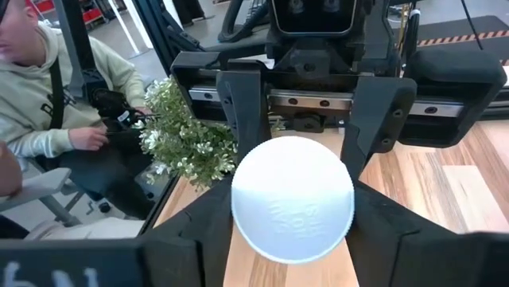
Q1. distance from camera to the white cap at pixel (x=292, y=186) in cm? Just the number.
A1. 9.2

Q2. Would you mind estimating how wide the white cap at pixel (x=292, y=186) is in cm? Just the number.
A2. 4.3

